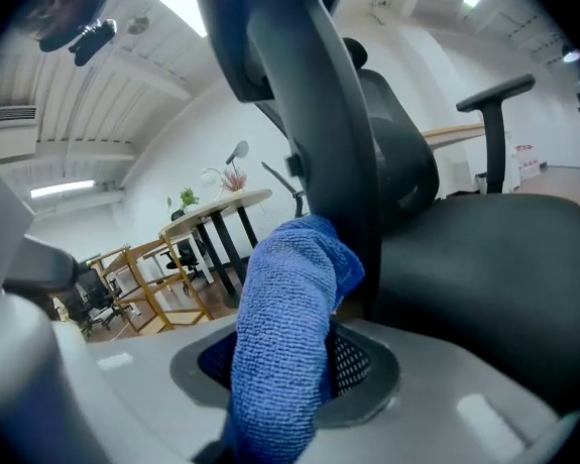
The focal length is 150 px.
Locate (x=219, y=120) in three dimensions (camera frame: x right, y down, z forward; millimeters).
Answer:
(-934, -1513, 1677)

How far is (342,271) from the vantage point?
8.1 centimetres

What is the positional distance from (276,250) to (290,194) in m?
1.78

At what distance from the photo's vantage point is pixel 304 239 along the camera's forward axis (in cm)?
7.7

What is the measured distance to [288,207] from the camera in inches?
72.52

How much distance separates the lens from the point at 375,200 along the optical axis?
0.07m

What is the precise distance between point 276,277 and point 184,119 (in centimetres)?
290.1

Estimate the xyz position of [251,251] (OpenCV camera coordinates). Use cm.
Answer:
(-55.0, 28.1, 212.1)

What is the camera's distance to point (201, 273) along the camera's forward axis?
205.3 cm

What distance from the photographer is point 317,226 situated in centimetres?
9.6

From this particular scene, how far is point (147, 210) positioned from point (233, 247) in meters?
2.75

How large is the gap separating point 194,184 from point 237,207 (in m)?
1.38

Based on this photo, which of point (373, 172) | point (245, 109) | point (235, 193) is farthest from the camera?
point (245, 109)

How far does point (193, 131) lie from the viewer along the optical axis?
69.58 inches

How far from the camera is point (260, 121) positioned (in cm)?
161.3

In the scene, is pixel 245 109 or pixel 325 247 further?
pixel 245 109

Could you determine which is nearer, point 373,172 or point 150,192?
point 373,172
